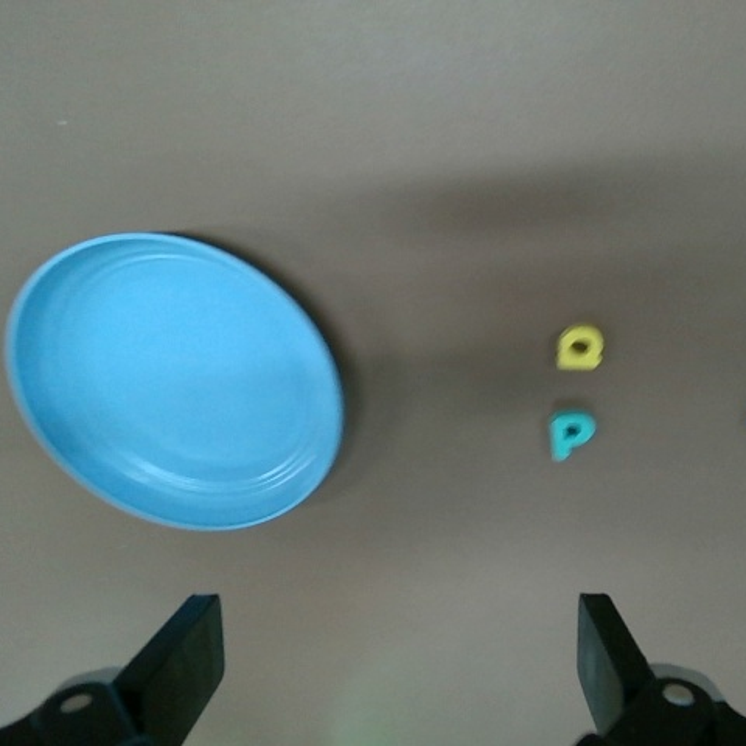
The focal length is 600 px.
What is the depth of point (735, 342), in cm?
35.1
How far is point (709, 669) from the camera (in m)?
0.472
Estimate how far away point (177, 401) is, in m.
0.379
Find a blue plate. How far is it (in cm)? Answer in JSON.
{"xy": [174, 379], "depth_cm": 37.2}
